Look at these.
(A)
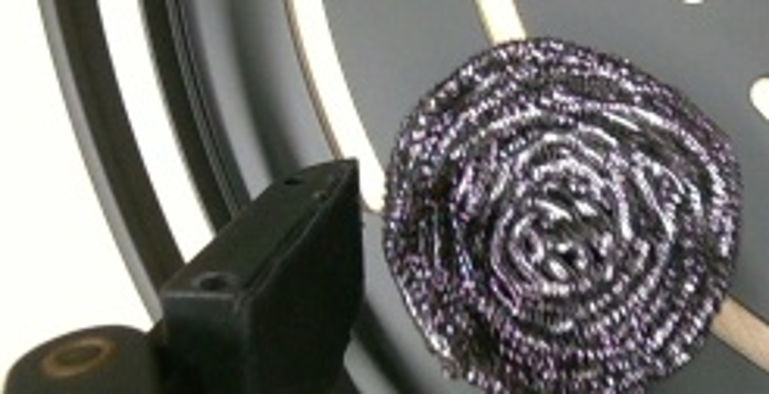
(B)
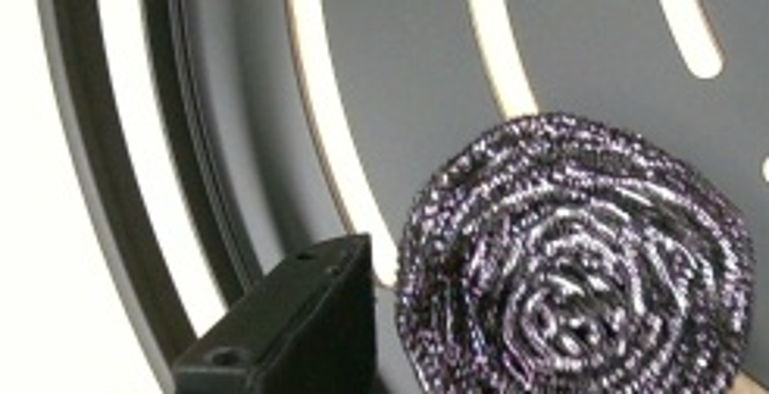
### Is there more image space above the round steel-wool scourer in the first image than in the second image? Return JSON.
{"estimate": "no"}

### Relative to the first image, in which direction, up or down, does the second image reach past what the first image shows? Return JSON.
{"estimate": "up"}

